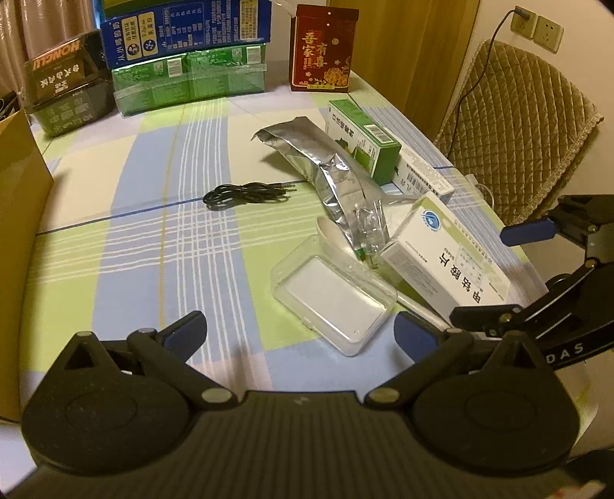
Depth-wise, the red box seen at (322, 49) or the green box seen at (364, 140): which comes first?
The green box
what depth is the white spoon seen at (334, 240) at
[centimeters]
26.2 cm
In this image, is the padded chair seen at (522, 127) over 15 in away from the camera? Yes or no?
Yes
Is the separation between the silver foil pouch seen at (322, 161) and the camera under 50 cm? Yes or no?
Yes
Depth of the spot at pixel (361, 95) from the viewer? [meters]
0.479 m
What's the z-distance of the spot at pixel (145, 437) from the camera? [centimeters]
4.2 cm
